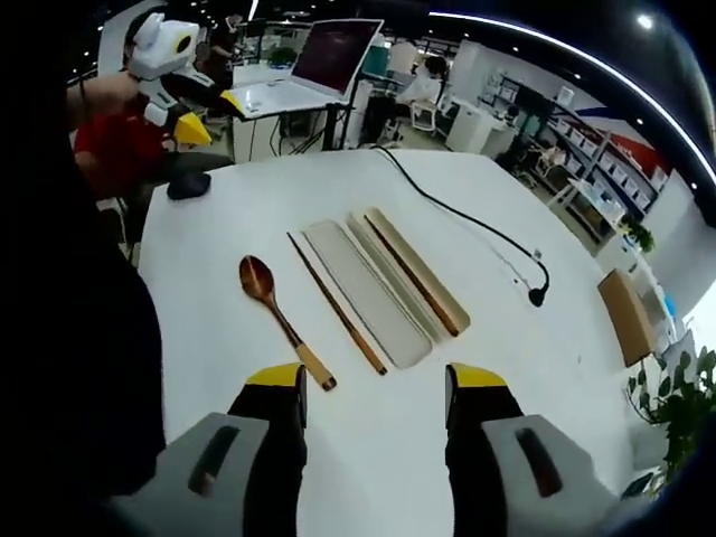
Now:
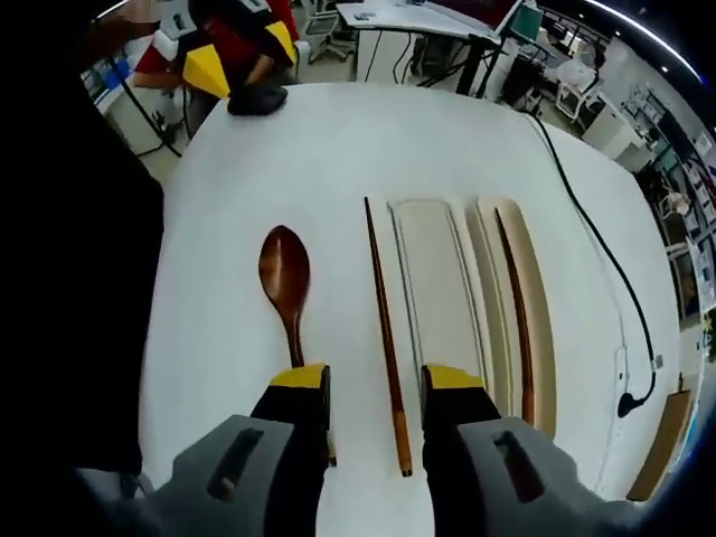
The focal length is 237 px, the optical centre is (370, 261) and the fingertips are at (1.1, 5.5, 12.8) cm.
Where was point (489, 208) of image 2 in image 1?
[360, 216]
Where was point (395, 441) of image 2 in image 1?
[361, 351]
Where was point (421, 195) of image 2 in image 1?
[316, 220]
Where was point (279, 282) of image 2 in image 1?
[259, 286]
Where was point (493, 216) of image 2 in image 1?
[365, 220]
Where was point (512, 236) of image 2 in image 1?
[380, 226]
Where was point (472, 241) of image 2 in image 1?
[356, 236]
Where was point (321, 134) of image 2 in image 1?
[245, 202]
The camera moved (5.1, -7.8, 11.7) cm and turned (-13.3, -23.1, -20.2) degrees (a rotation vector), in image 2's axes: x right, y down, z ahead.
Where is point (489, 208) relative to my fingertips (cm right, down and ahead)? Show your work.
Same point in image 1: (360, 216)
Lens distortion: too large to triangulate
Depth by eye ≈ 19.5 cm
Right of the camera ≈ 10.9 cm
Down from the camera ≈ -4.8 cm
Offset = (right, down, depth) - fingertips = (10.9, -4.8, 19.5) - (1.1, 5.5, 12.8) = (9.8, -10.3, 6.7) cm
Would the fingertips close on that exact spot? no
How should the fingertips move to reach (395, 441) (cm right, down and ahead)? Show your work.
Same point in image 1: (361, 351)
Lens distortion: too large to triangulate
Depth by eye ≈ 13.4 cm
Right of the camera ≈ 1.8 cm
Down from the camera ≈ 13.0 cm
Offset = (right, down, depth) - fingertips = (1.8, 13.0, 13.4) - (1.1, 5.5, 12.8) = (0.7, 7.5, 0.6) cm
Would the fingertips close on that exact spot? no
